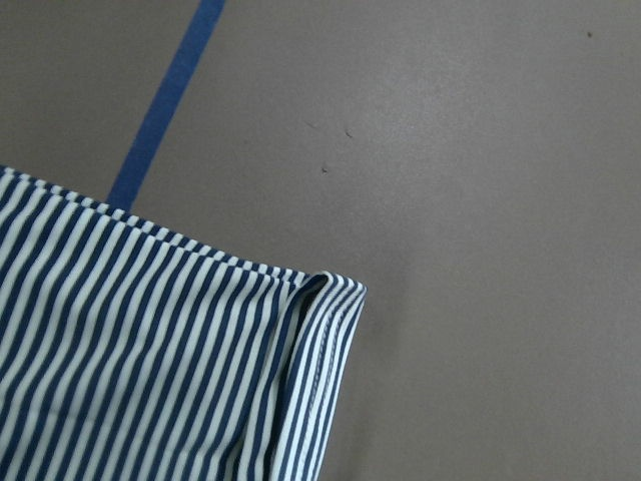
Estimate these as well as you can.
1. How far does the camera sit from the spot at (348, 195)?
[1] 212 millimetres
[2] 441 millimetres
[1] 212 millimetres
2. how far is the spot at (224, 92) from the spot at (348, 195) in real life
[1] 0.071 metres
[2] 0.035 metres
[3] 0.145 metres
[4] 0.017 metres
[1] 0.071 metres
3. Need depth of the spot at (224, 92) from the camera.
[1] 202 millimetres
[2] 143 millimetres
[1] 202 millimetres
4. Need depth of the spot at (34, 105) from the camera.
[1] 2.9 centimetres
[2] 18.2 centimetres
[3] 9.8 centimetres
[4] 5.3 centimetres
[2] 18.2 centimetres
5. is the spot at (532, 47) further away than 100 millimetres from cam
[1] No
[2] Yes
[2] Yes
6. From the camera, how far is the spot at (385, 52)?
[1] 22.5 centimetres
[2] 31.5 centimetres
[1] 22.5 centimetres
